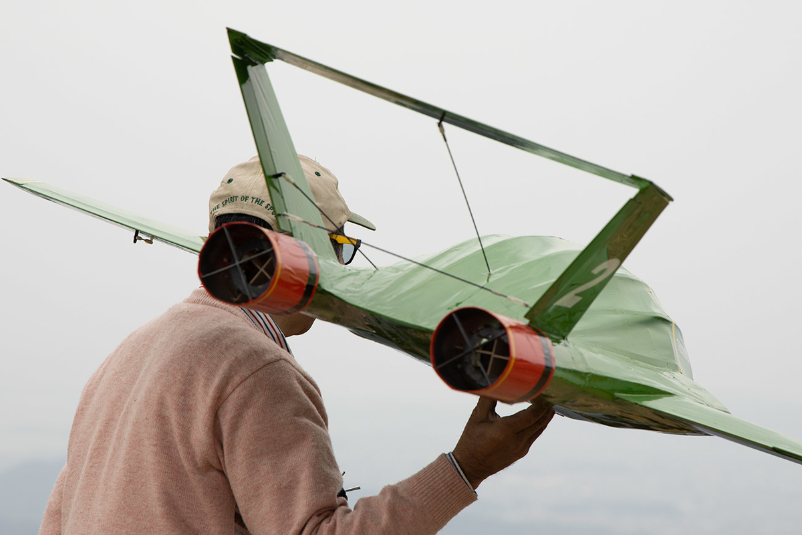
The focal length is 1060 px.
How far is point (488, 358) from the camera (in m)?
1.23
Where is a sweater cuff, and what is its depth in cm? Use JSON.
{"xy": [442, 490], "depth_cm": 151.0}
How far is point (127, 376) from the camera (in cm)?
164.5
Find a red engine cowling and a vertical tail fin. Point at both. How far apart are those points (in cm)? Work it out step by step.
Red engine cowling: at (257, 269), depth ≈ 131.1 cm
Vertical tail fin: at (278, 155), depth ≈ 151.5 cm
Offset in the image plane ≈ 16.3 cm
Depth offset = 151.5 − 131.1 = 20.4 cm
Total distance = √(offset in the image plane² + depth offset²) = √(16.3² + 20.4²) = 26.1 cm
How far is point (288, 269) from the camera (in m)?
1.30
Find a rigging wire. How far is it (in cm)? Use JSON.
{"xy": [420, 265], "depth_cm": 135.5}
